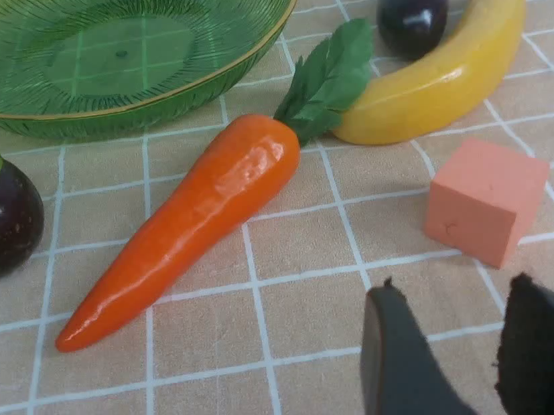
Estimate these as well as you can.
What would you say the width of the carrot at (244, 168) is in mm?
37 millimeters.
If you stretched a string from the banana at (414, 99) straight to the carrot at (244, 168), how long would it be in mm?
97 millimeters.
Depth reading at the carrot at (244, 168) in mm?
285 millimeters.
For this image, determine the depth of the banana. (Unit: mm)
308 millimeters.
